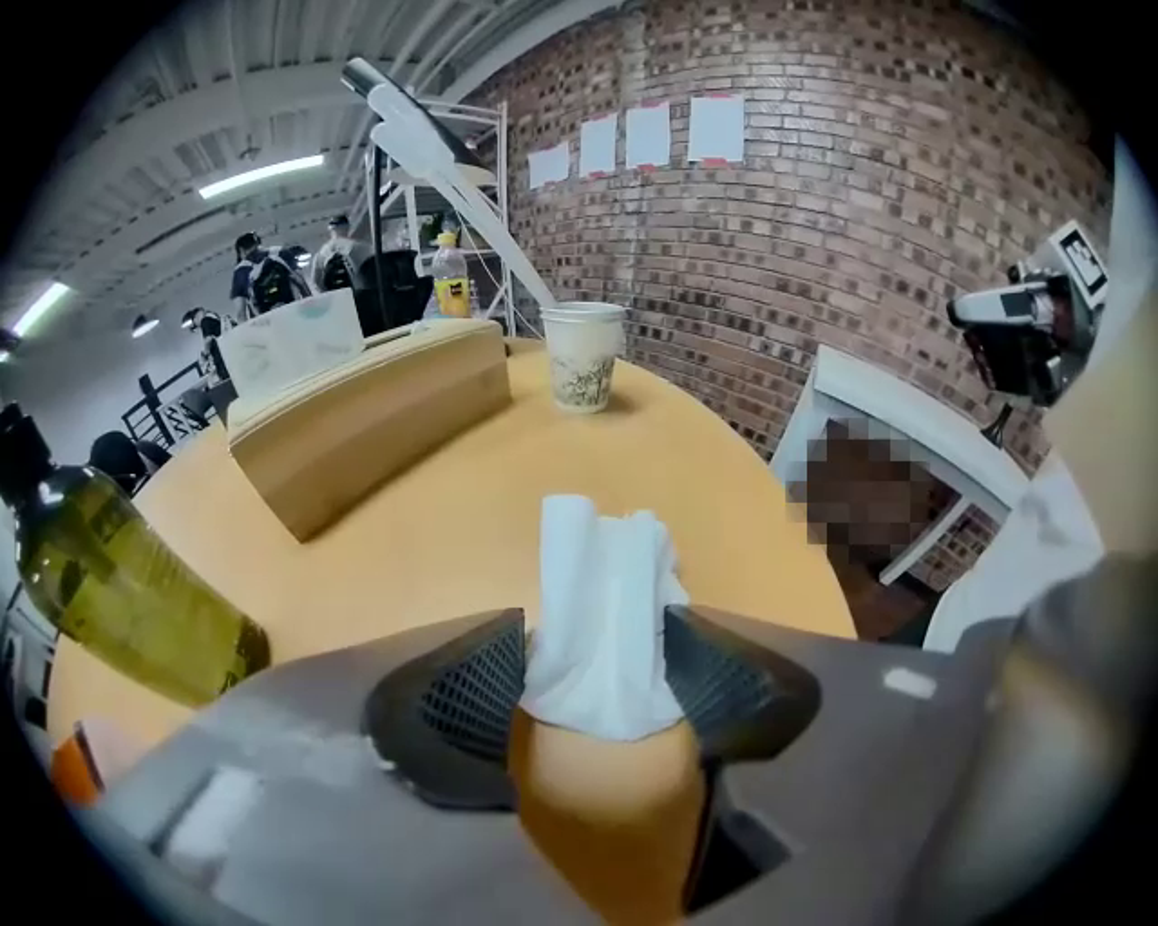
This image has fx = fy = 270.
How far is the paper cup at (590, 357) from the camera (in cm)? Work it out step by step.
Actual span ≈ 5.9 cm
Edges: (550, 357), (617, 357)
Span in pixels = 617 − 550 = 67 px
Distance = focal length × actual span ÷ span in pixels = 270 × 5.9 ÷ 67 = 23.8 cm
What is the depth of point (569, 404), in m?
0.26
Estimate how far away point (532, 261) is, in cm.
138.4
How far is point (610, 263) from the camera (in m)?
1.11
